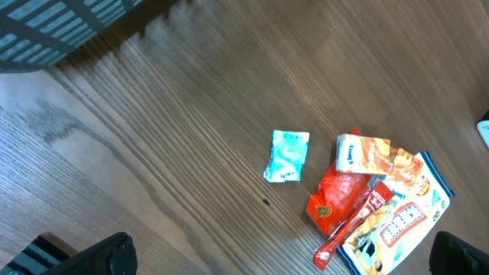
Prompt: Find which of the red pouch located at <332, 203> and the grey basket located at <50, 11> is closer to the robot's fingertips. Tell me briefly.
Response: Looks like the grey basket.

